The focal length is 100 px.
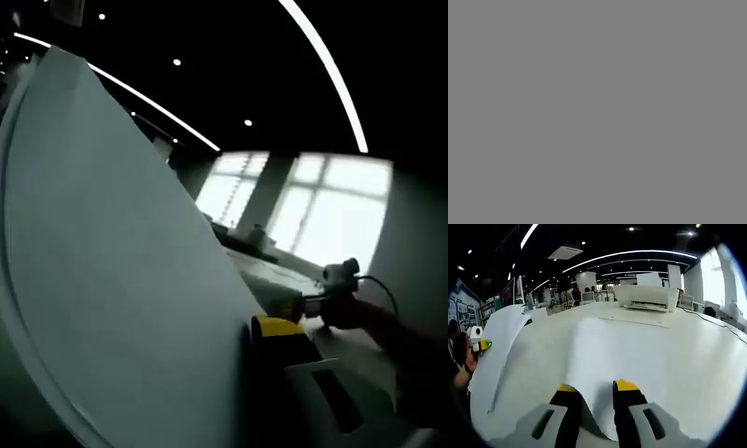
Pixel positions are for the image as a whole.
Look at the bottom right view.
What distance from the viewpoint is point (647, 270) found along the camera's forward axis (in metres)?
4.232

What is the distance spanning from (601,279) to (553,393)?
580.5 cm

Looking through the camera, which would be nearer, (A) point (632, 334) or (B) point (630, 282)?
(A) point (632, 334)

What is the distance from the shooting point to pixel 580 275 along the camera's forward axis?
4.683m

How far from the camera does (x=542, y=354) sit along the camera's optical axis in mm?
205

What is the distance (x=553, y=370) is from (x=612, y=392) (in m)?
0.108

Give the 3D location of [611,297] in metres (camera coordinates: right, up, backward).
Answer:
(0.568, 1.678, -3.886)

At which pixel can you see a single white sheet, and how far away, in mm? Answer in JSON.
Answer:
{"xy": [635, 359], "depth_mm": 163}

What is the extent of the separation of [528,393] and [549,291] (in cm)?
574.0

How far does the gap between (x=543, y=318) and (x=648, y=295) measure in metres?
0.709

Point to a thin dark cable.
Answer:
(721,326)

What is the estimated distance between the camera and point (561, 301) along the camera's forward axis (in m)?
4.652

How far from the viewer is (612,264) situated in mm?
4320

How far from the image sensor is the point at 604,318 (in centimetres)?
40.4

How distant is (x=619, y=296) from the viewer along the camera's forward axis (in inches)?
23.82

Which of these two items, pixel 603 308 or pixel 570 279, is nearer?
pixel 603 308

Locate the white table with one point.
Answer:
(699,368)

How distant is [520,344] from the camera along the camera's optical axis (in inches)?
10.79

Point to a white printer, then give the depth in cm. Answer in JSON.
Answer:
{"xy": [646, 298], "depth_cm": 53.7}

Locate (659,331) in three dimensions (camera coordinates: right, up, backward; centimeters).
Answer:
(17.9, 1.5, -24.4)

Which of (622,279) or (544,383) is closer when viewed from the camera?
(544,383)
